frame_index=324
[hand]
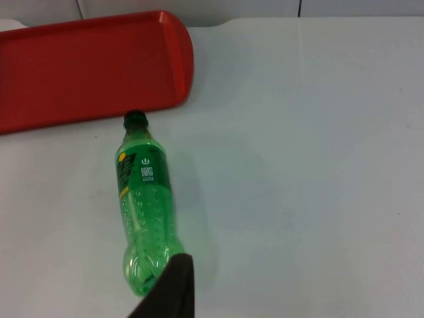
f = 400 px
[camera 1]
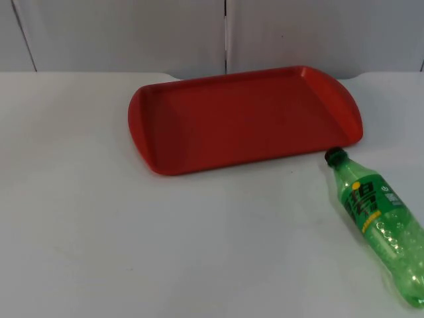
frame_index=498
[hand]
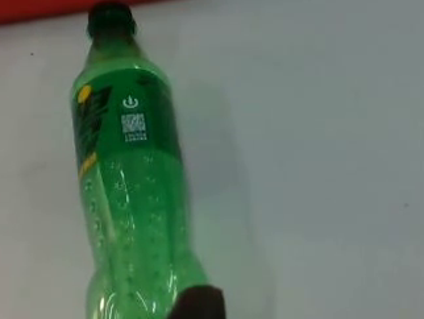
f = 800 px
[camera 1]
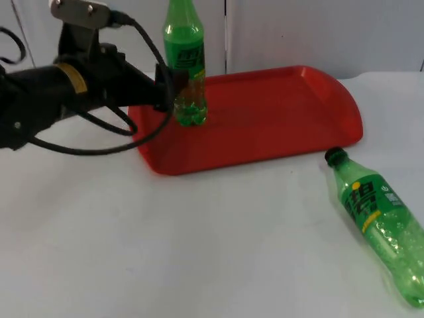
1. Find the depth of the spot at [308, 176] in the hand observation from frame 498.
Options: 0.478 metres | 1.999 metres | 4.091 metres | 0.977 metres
0.478 metres
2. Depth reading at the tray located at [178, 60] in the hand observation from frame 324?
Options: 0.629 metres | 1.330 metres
0.629 metres
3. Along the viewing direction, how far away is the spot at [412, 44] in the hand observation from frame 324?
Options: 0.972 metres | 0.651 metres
0.651 metres
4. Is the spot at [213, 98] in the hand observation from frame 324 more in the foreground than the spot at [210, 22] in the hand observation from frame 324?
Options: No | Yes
Yes
